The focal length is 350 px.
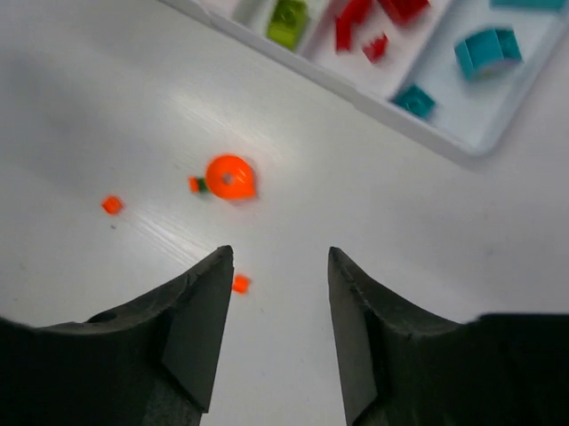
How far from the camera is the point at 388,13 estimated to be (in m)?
0.335

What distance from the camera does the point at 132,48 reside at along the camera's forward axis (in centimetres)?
36.8

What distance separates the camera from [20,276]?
391 mm

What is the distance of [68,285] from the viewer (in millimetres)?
385

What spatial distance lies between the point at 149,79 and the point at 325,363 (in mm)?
350

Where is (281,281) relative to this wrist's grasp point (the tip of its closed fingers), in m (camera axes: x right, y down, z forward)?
(-0.005, 0.054, 0.211)

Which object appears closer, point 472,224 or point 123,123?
point 472,224

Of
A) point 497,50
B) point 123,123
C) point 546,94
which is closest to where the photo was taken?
point 497,50

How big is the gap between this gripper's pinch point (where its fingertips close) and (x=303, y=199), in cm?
20.8

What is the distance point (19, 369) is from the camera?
4.0 centimetres

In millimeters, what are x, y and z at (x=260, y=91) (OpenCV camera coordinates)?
(-32, -122, 355)

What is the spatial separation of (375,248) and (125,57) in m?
0.330

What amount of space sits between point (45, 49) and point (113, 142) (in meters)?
0.129

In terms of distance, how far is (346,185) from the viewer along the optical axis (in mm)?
350

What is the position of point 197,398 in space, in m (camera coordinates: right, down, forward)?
(-0.027, 0.053, 0.098)

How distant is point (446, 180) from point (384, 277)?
0.370ft

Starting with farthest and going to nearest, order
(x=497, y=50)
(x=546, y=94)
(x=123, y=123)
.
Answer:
(x=123, y=123) → (x=546, y=94) → (x=497, y=50)

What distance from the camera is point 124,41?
0.368 metres

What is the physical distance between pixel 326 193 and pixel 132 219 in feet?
0.685

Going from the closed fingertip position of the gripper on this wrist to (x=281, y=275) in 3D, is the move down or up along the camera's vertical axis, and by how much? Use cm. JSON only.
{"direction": "down", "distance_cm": 4.8}

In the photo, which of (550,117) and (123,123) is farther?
(123,123)

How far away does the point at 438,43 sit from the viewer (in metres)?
0.334

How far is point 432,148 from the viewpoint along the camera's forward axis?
0.340m

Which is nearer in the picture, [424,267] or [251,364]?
[424,267]

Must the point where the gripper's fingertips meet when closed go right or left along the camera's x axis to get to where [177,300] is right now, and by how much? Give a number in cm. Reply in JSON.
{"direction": "left", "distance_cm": 2.3}

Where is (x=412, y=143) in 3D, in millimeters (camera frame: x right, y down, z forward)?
(118, -67, 342)

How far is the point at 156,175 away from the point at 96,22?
17.8cm
